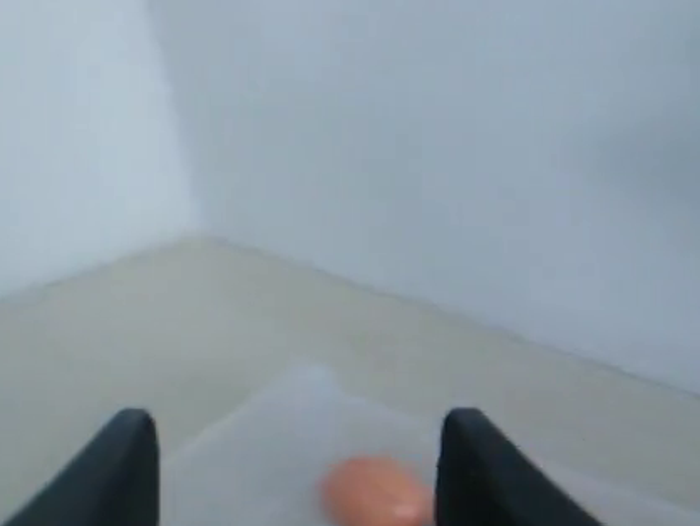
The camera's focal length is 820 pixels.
The estimated depth of the surface at (x=154, y=126) from the camera is 93.4 cm.
The distance from the camera to the surface at (x=129, y=205) comes out to 93.6 cm.
Going straight from the surface at (x=618, y=200) to the surface at (x=268, y=119) covers 35.7 cm.
In this image, the depth of the surface at (x=268, y=119) is roughly 76.6 cm.
The distance from the camera to the surface at (x=44, y=17) is 82.4 cm.
Comparing the surface at (x=205, y=191) and the surface at (x=610, y=434), the more distant object is the surface at (x=205, y=191).
